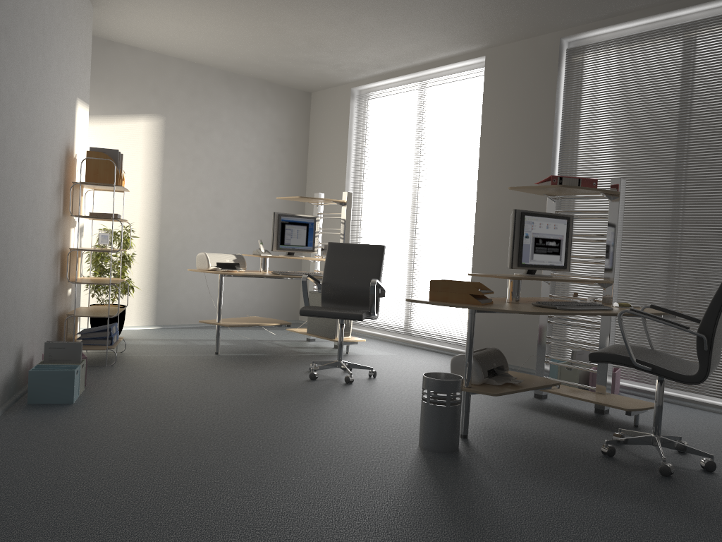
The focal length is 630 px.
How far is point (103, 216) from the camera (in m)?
5.069
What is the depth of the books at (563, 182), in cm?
416.3
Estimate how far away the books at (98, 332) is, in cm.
501.6
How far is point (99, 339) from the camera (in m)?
4.984
